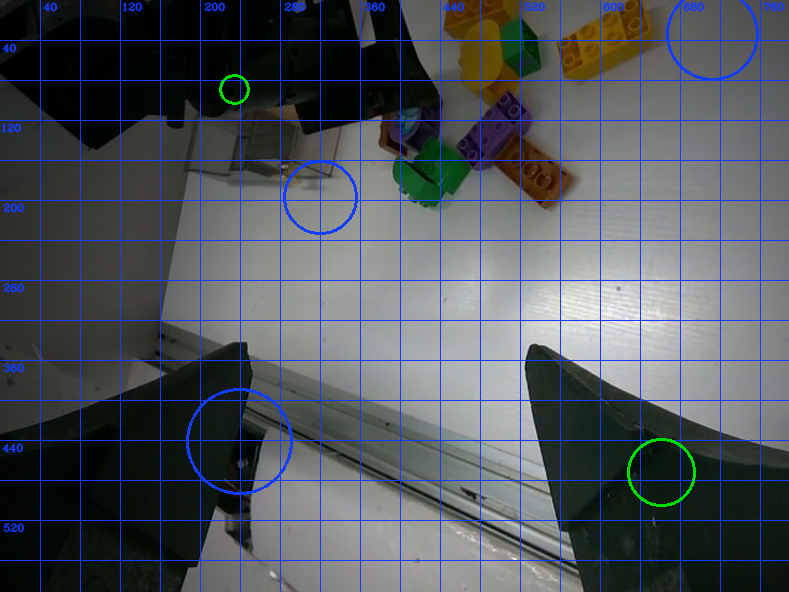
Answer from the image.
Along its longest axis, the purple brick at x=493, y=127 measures 6 centimeters.
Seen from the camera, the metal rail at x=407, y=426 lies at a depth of 44 centimeters.
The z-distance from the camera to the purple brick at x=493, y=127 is 40 centimeters.
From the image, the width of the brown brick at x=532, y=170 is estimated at 3 centimeters.
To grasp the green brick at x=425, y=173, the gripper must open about 6 centimeters.
